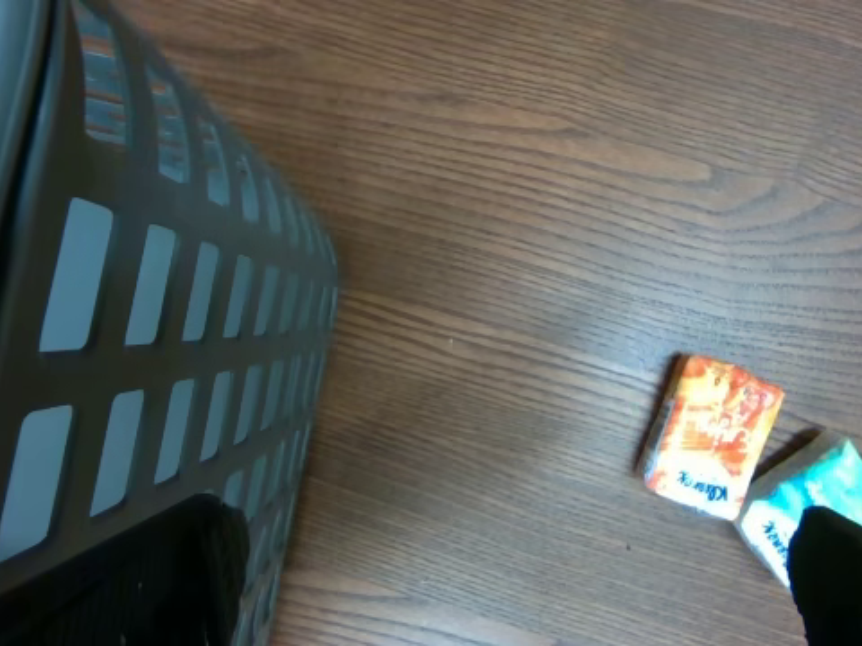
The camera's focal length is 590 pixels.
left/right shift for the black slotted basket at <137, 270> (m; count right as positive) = -0.08
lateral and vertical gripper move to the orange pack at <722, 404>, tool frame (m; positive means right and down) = 0.11, 0.10
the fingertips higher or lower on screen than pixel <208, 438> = lower
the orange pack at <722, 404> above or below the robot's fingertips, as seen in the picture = above
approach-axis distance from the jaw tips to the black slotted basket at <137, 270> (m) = 0.04
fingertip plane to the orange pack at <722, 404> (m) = 0.19
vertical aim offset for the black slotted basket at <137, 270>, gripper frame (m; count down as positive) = -0.03
